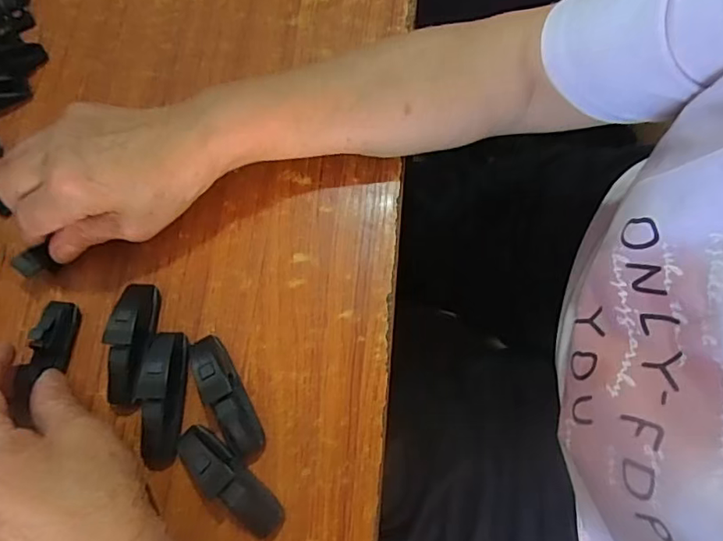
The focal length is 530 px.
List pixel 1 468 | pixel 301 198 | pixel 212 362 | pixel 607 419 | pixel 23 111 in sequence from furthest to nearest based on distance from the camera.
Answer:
pixel 23 111 > pixel 301 198 > pixel 212 362 > pixel 607 419 > pixel 1 468

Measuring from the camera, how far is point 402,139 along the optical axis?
1.126 ft

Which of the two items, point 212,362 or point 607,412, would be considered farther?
point 212,362

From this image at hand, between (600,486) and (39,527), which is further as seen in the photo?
(600,486)

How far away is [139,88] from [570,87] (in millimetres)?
306

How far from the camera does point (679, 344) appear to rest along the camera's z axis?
265 mm

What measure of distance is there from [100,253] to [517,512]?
0.341m

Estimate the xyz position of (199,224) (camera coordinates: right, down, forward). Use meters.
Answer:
(-0.109, -0.031, 0.362)

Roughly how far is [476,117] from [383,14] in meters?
0.129

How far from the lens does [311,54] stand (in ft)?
1.302

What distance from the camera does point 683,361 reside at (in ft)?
0.859

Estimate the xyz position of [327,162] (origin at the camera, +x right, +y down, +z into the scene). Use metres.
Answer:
(-0.023, -0.074, 0.363)

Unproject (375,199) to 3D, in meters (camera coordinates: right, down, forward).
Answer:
(0.010, -0.047, 0.357)

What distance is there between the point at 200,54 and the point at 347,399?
0.278 meters

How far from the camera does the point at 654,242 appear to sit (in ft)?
0.908

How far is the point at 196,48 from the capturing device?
0.406 meters

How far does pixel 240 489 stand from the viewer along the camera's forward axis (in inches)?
11.53

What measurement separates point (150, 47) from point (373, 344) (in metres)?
0.285

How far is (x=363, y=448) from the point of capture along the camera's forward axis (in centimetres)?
31.1

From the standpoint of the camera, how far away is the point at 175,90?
40.3 cm

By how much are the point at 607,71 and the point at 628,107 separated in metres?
0.031

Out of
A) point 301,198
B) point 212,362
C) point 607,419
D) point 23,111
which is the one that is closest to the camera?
point 607,419
